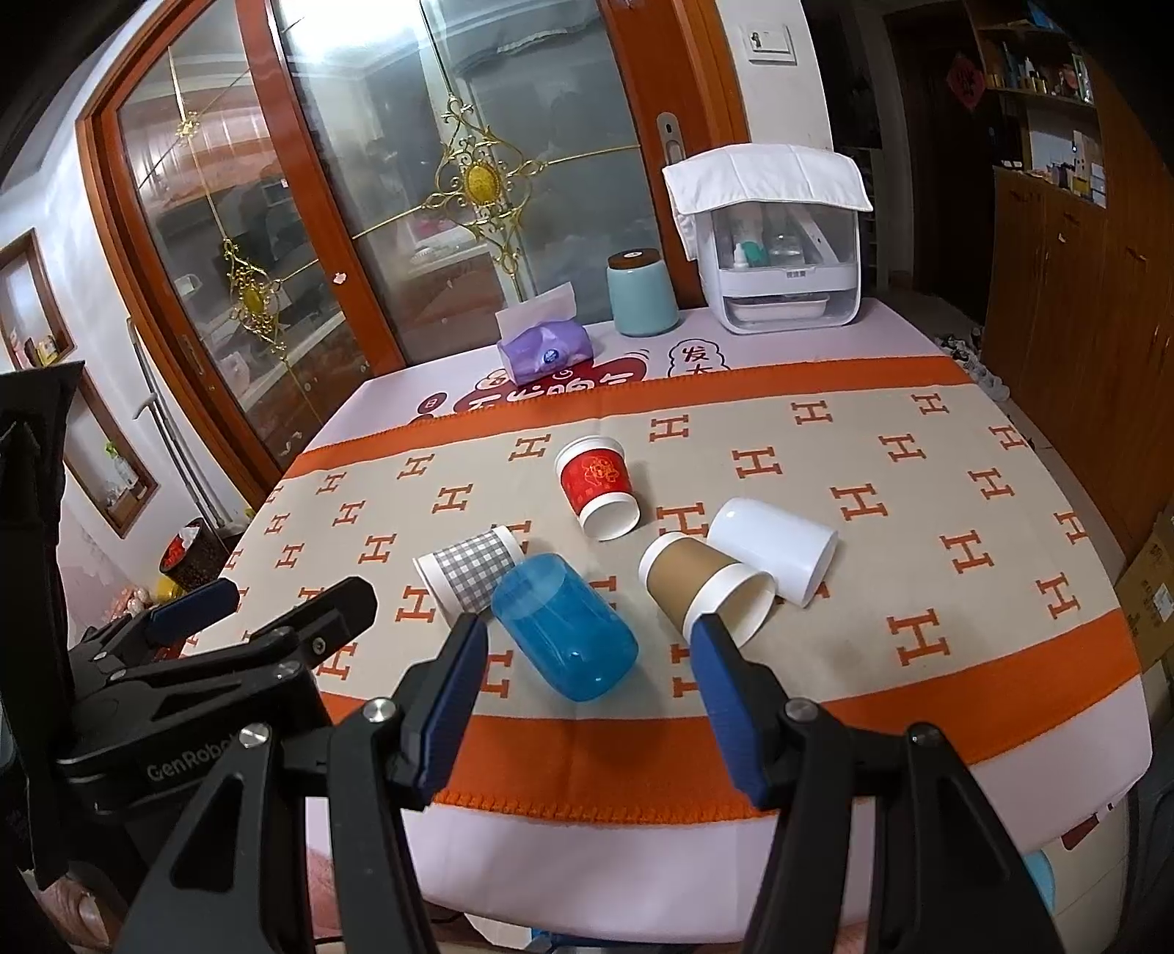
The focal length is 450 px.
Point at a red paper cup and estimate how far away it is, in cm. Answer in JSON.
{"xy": [593, 472], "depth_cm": 39.4}
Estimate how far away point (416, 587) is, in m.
0.426
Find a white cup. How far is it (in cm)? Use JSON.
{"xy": [792, 548], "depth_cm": 29.0}
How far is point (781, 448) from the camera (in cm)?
44.2
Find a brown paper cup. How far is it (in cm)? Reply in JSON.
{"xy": [690, 581], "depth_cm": 29.0}
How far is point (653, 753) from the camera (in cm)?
26.5
